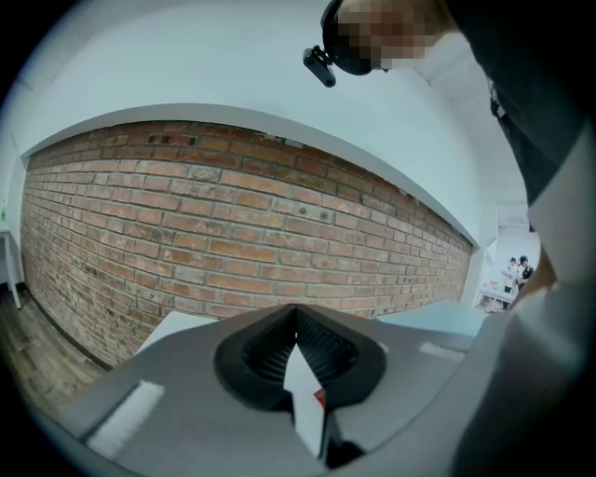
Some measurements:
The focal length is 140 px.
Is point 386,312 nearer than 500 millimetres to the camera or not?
No

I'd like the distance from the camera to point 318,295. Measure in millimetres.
550 millimetres

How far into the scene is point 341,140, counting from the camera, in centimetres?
37.9 centimetres

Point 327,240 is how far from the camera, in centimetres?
53.9 centimetres

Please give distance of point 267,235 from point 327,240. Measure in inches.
8.9 inches

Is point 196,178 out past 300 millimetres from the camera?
Yes

